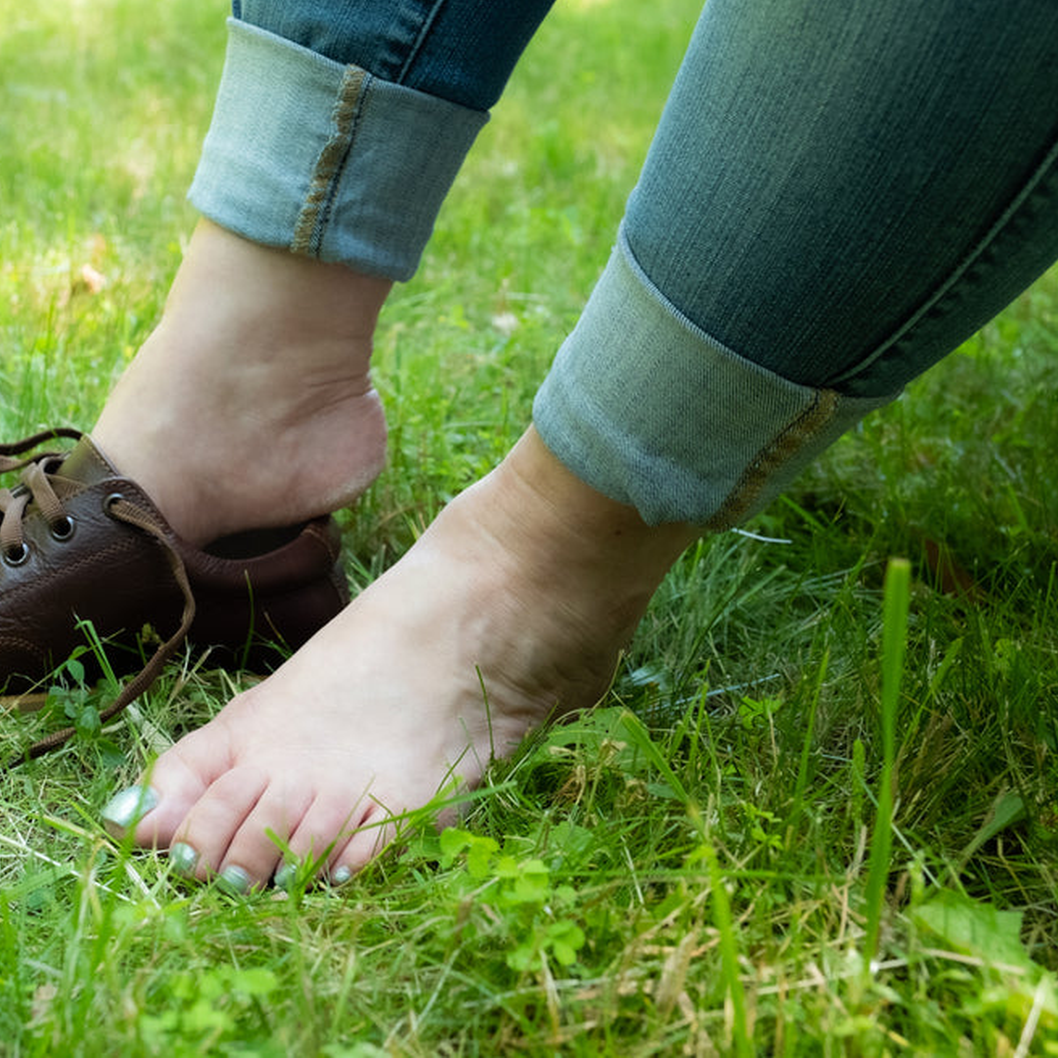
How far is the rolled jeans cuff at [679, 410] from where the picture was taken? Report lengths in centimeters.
roughly 57.4 cm

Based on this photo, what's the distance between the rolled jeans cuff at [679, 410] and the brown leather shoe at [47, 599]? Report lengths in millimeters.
roughly 287 mm

